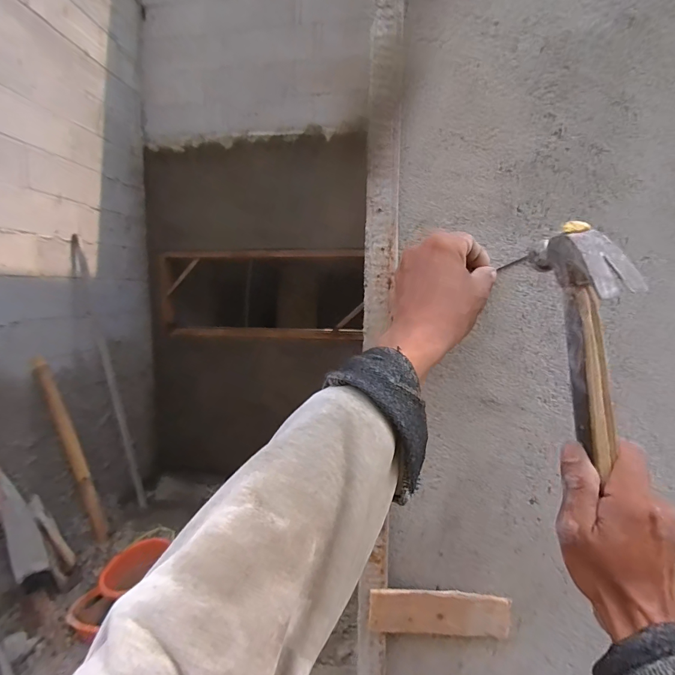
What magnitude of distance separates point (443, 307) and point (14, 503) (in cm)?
185.0

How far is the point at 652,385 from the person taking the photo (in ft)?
1.134

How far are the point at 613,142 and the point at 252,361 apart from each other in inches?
96.15

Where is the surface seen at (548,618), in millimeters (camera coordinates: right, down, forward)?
(223, 297, 391)

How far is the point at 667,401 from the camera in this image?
345 mm

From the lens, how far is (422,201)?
0.362m

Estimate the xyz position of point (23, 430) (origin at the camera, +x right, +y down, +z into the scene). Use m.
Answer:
(-1.322, 0.389, 1.556)

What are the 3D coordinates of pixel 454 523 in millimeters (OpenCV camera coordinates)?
(125, 198, 394)

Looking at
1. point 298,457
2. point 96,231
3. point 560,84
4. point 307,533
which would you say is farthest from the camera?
point 96,231

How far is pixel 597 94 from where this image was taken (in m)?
0.323

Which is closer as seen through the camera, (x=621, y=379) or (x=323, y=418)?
(x=323, y=418)

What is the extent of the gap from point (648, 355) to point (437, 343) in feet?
0.750

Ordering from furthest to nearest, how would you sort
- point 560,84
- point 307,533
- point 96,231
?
point 96,231 → point 560,84 → point 307,533

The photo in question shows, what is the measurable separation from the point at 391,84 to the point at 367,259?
0.159 metres

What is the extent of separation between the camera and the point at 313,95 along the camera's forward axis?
86.00 inches

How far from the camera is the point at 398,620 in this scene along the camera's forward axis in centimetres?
40.3

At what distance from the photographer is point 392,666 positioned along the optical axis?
422mm

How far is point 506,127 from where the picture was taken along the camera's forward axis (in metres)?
0.340

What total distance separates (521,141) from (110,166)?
92.68 inches

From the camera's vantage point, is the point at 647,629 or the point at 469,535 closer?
the point at 647,629

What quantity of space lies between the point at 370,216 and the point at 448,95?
130 millimetres

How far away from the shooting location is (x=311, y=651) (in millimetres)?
187

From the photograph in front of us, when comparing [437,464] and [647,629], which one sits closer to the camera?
[647,629]
